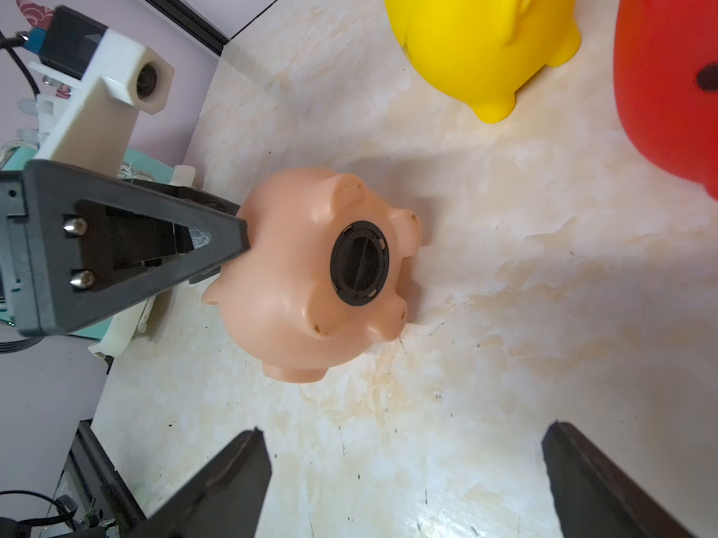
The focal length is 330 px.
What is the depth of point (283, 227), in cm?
16.9
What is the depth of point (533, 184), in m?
0.203
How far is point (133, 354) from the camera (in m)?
0.521
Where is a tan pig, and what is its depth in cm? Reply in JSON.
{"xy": [292, 291], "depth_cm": 16.0}
